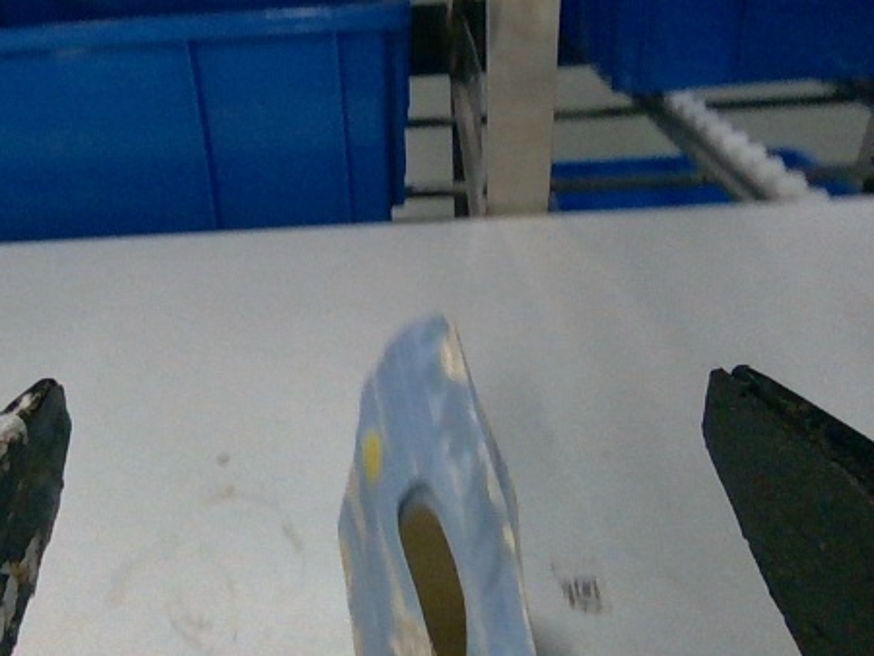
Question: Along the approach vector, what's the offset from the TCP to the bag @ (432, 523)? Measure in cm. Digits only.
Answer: 3.8

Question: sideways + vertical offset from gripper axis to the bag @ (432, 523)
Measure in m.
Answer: right: 0.015, then down: 0.073

